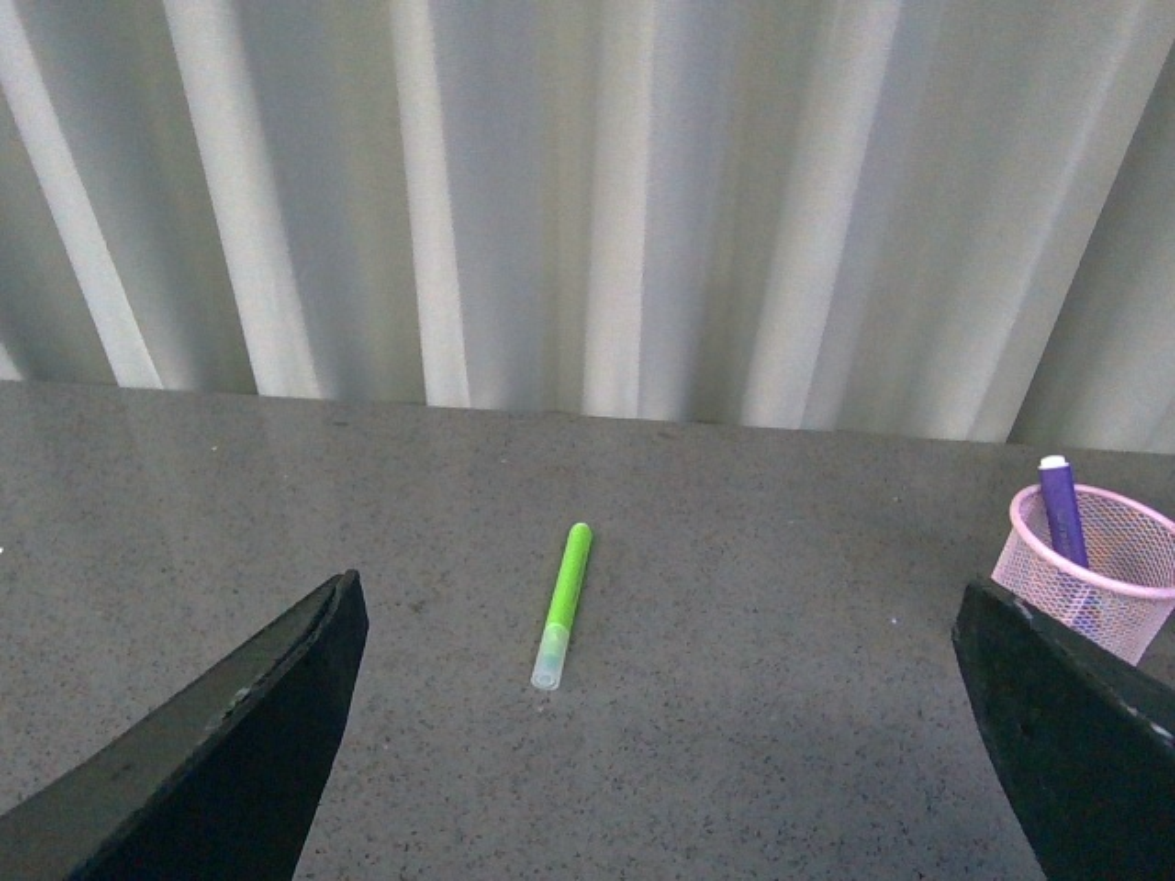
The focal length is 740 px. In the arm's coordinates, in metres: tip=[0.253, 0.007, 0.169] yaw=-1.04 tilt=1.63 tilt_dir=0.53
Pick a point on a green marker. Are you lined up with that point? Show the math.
Green marker: pixel (557, 634)
Spot straight below the gripper: below the image
Gap right in the image: about -0.018 m
Gap up in the image: about 0.247 m
Image right, in the arm's axes = (cos(yaw), sin(yaw)) = (cos(-1.04), sin(-1.04)) = (0.506, -0.862)
Image up, in the arm's axes = (-sin(yaw), cos(yaw)) = (0.862, 0.506)
Move = gap right * image right + gap up * image up = -0.018 * (0.506, -0.862) + 0.247 * (0.862, 0.506) = (0.204, 0.140) m
Goal = tip + move = (0.253, 0.007) + (0.204, 0.140) = (0.457, 0.147) m
Length of the move = sqrt(0.204^2 + 0.140^2) = 0.247 m
Lined up (within 0.02 m)? 0.247 >= 0.02, so no
